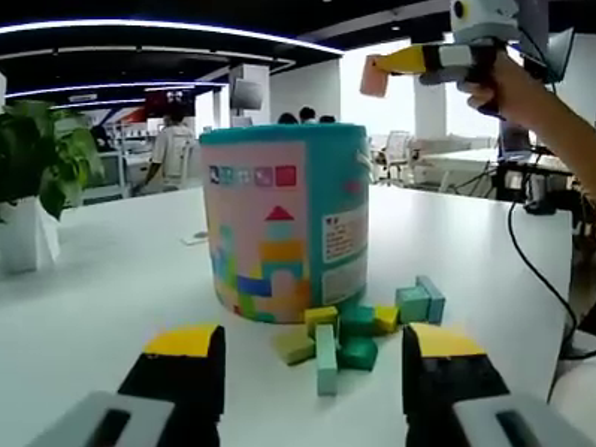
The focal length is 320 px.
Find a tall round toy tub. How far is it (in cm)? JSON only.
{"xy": [287, 186], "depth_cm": 28.6}
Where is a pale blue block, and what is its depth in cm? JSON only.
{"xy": [326, 358], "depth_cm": 21.7}
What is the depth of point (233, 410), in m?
0.193
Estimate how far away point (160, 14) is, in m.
3.615
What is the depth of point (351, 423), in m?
0.179
